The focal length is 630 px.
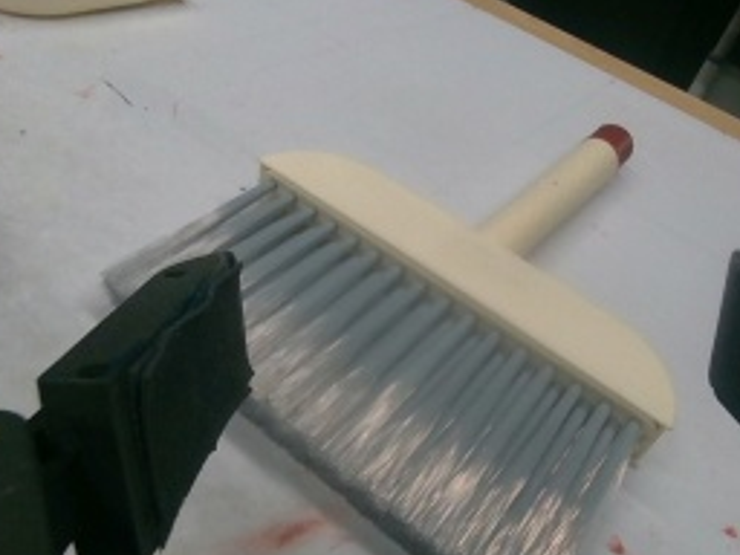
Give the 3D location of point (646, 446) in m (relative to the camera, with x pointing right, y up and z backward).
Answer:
(0.082, -0.050, -0.179)

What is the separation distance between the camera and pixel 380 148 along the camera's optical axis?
0.29 metres

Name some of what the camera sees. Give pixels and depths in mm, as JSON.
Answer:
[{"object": "brush", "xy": [455, 247], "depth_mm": 211}]

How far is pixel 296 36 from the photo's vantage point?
1.183 feet

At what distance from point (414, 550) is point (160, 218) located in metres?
0.14

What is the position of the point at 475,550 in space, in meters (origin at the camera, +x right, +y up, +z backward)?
(0.025, -0.065, -0.148)

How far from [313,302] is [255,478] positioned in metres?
0.05

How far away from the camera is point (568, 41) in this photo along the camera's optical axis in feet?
1.69

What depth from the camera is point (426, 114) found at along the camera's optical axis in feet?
1.07

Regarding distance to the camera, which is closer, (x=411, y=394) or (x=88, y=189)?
(x=411, y=394)

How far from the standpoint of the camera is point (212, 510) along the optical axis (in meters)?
0.16

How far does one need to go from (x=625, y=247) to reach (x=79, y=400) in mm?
252

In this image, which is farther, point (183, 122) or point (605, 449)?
point (183, 122)

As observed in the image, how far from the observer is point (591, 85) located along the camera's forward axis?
401 mm

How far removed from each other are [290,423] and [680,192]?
255 millimetres

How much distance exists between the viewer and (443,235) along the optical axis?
0.21 meters

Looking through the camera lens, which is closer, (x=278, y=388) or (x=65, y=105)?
(x=278, y=388)

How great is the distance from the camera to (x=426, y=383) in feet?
0.59
